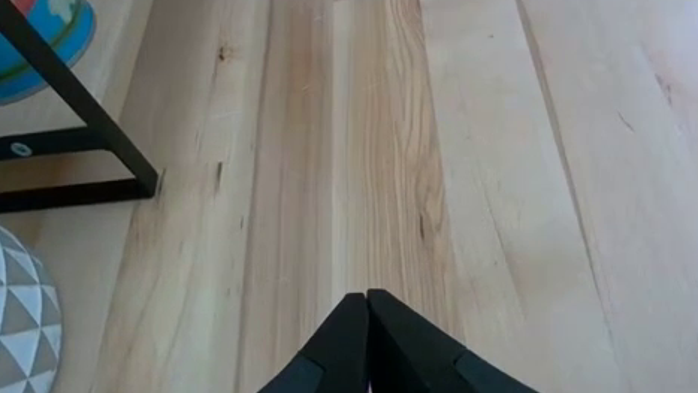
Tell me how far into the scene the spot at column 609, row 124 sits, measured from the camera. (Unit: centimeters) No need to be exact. 20 cm
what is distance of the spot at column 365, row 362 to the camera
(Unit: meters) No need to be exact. 0.07 m
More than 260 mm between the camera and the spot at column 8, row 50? no
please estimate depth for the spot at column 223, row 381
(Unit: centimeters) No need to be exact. 16 cm
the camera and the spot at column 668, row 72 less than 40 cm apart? yes
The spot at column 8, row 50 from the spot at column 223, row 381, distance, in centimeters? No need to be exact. 14 cm
